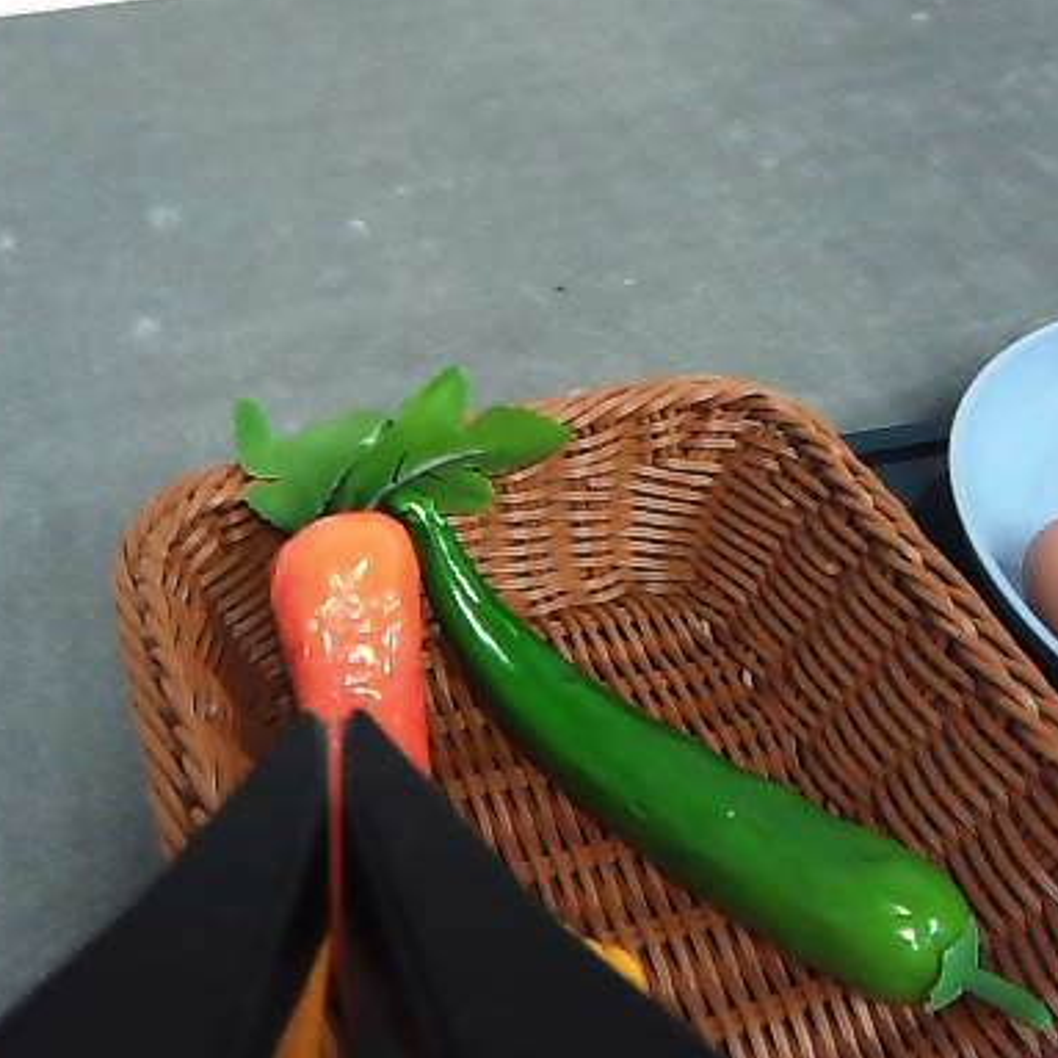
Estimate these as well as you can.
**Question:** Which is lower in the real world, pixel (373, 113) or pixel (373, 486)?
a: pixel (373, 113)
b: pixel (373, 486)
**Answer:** a: pixel (373, 113)

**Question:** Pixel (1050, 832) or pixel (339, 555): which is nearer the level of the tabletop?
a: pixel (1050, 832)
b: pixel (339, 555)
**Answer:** a: pixel (1050, 832)

